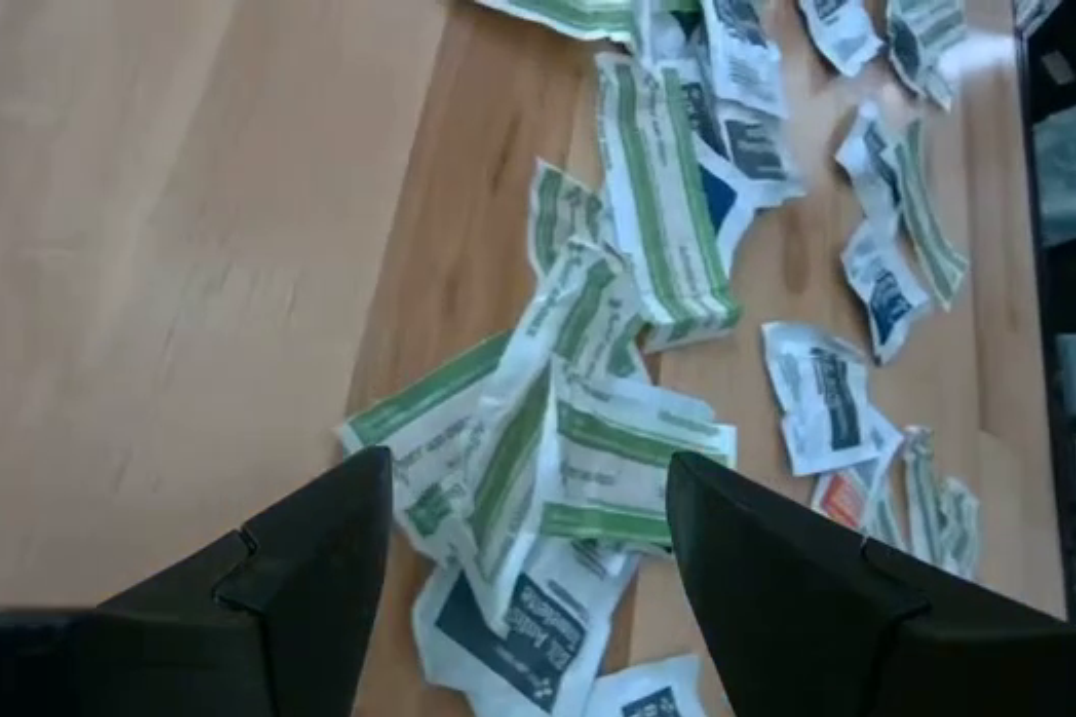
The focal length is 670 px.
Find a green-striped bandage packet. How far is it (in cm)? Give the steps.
Position in the image: (645, 136)
Edges: (618, 55), (694, 339)
Size in the image = sqrt((694 - 618)^2 + (339 - 55)^2) = 294 px
Physical size ≈ 8.6 cm
Depth = focal length * physical size / size in the image = 670 * 8.6 / 294 = 19.6 cm
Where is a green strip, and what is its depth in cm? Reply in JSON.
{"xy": [399, 409], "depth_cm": 13.7}
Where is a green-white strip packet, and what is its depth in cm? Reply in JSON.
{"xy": [941, 259], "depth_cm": 31.2}
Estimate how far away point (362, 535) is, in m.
0.085
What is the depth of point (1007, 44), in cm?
44.2
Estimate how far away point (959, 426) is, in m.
0.299
